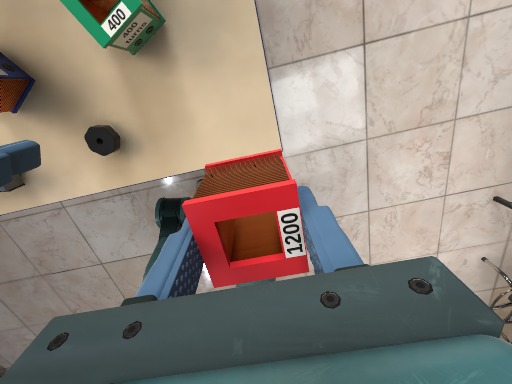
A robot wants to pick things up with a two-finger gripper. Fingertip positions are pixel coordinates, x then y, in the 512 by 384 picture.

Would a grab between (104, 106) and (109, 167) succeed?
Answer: Yes

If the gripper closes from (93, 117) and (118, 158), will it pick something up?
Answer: Yes

